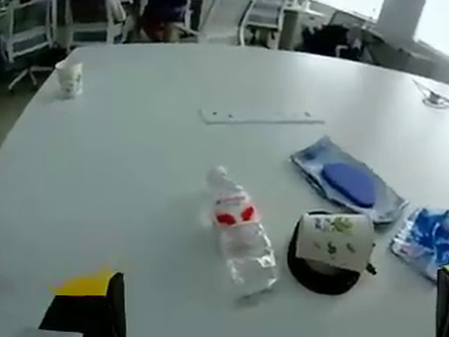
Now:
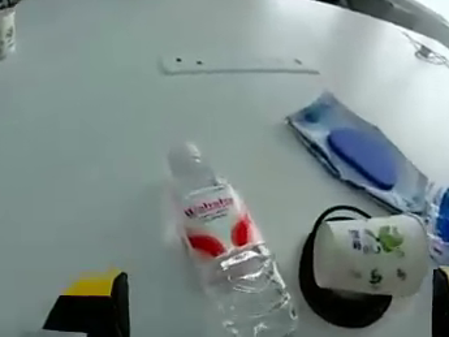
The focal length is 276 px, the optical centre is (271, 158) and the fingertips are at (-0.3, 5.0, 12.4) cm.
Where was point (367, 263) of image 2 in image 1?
[324, 238]
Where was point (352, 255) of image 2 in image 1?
[314, 232]
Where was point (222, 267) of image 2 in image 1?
[235, 233]
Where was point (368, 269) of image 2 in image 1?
[326, 242]
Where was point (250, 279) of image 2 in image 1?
[252, 243]
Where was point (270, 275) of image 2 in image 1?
[263, 241]
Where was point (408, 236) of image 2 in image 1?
[356, 224]
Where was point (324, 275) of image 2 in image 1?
[299, 248]
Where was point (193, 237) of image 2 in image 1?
[219, 216]
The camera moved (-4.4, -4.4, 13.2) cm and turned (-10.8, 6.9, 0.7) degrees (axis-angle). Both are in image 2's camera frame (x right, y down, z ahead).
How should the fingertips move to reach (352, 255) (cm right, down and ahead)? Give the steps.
In image 1: (314, 232)
Lens distortion: large, but it mostly cancels out here
With the camera's turn undone = (314, 232) rotated by (10.8, -6.9, -0.7) degrees = (280, 177)
Parallax in y = 177 - 255 = -78 px
Pixels from centre = 177 - 158 = 19 px
Depth = (focal length · move down - pixels from centre · move ahead) / parallax = (276 · (-4.4) - 19 · 13.2) / (-78) = (-1214.4 - 250.8) / (-78) = -1465.2 / (-78) = 18.8 cm
Right of the camera ≈ 5.9 cm
Down from the camera ≈ 7.1 cm
Offset = (right, down, depth) - fingertips = (5.9, 7.1, 18.8) - (-0.3, 5.0, 12.4) = (6.2, 2.1, 6.4) cm
If I closed now, would that point be between the fingertips? no
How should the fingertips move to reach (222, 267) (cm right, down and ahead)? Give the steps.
In image 1: (235, 233)
Lens distortion: small
With the camera's turn undone = (235, 233) rotated by (10.8, -6.9, -0.7) degrees = (203, 181)
Parallax in y = 181 - 267 = -86 px
Pixels from centre = 181 - 158 = 23 px
Depth = (focal length · move down - pixels from centre · move ahead) / parallax = (276 · (-4.4) - 23 · 13.2) / (-86) = (-1214.4 - 303.6) / (-86) = -1518 / (-86) = 17.7 cm
Right of the camera ≈ -3.4 cm
Down from the camera ≈ 7.5 cm
Offset = (right, down, depth) - fingertips = (-3.4, 7.5, 17.7) - (-0.3, 5.0, 12.4) = (-3.1, 2.5, 5.3) cm
If I closed now, would that point be between the fingertips? no
